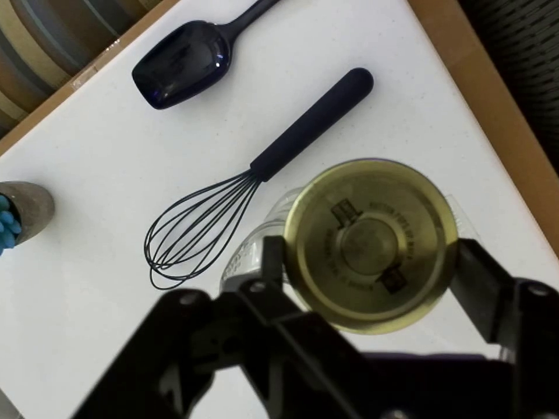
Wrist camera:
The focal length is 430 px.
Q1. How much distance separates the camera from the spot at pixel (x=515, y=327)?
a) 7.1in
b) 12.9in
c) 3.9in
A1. c

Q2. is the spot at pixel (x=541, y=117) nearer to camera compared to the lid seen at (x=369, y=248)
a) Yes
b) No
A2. b

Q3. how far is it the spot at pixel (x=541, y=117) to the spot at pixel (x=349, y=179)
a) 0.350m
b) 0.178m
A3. a

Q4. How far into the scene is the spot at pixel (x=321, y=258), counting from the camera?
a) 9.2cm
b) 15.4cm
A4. b

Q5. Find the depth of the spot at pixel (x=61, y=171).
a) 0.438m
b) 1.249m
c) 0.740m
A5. a

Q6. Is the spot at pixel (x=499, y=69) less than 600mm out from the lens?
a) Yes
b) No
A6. a

